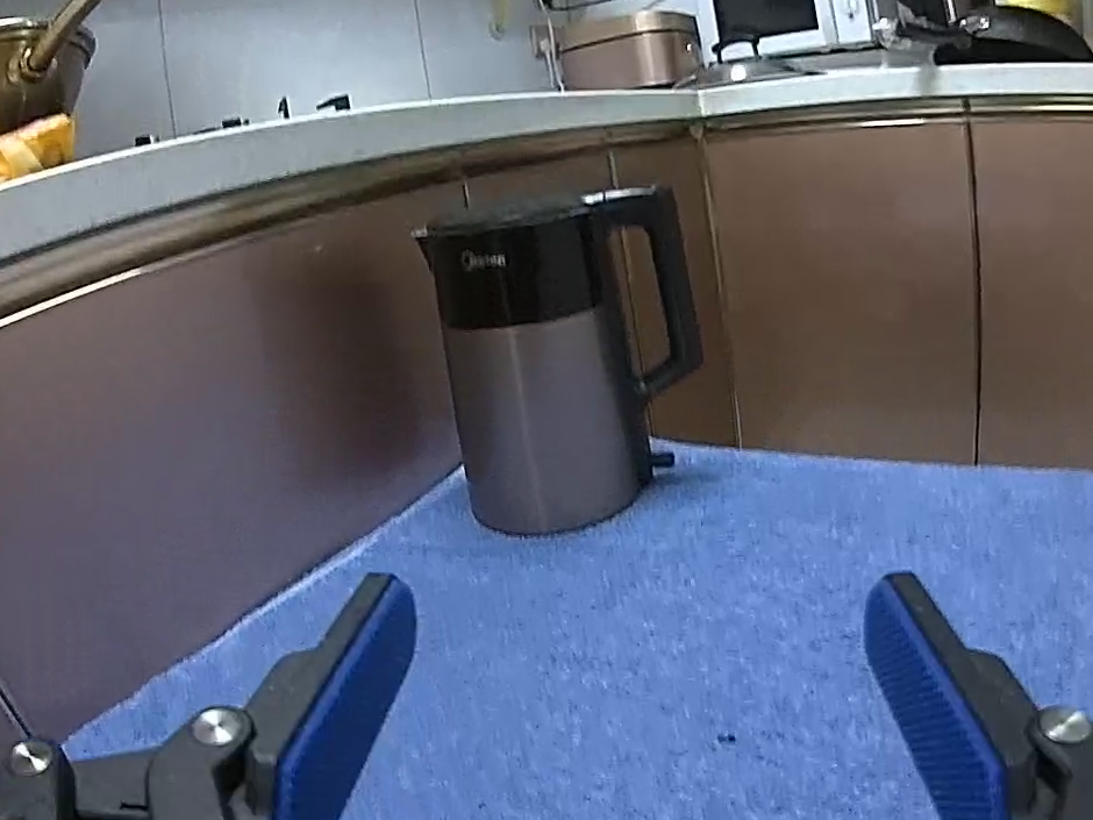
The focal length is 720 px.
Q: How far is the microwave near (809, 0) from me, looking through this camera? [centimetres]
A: Around 143.3 cm.
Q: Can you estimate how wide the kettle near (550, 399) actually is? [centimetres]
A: I'd estimate 19.3 cm.
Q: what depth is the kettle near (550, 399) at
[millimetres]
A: Looks like 517 mm.
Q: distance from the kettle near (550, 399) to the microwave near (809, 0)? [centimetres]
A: Somewhere around 135.7 cm.
